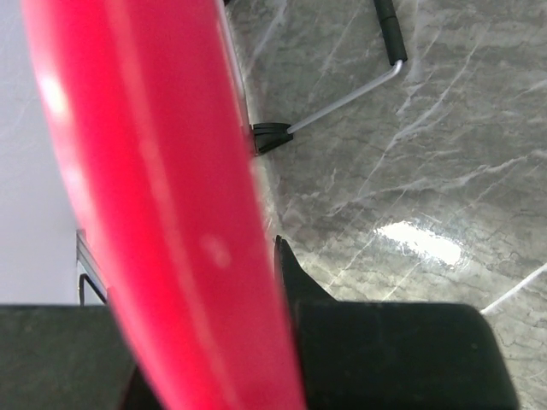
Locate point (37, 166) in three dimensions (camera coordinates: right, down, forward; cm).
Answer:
(-45.8, -7.0, 62.5)

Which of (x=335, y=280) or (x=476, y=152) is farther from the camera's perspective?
(x=335, y=280)

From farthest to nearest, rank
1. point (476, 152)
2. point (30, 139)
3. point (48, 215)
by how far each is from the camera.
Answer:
point (48, 215)
point (30, 139)
point (476, 152)

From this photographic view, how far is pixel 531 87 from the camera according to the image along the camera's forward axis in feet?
0.539

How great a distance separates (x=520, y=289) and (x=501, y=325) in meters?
0.024

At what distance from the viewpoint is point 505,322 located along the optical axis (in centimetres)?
18.4

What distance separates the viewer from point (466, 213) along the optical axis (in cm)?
19.1

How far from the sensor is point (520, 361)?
181 millimetres

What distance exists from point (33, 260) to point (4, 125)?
0.283 m

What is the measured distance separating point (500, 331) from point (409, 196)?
0.091 meters

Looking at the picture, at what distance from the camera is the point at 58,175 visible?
0.657 meters

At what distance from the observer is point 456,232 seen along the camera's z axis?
0.196 meters

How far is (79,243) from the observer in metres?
0.728

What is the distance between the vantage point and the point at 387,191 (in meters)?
0.224

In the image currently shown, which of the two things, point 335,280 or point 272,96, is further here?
point 272,96

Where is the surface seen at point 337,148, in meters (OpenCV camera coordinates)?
(0.042, -0.041, 0.247)

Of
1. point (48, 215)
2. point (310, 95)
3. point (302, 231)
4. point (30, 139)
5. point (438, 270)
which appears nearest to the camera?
point (438, 270)

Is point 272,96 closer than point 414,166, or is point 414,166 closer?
point 414,166

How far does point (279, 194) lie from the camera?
11.60 inches

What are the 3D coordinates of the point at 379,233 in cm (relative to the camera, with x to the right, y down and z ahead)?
(6.8, 2.1, 23.2)

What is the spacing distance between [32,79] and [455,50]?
66.2 centimetres

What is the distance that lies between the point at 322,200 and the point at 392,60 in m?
0.109

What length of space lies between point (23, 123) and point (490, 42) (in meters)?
0.699
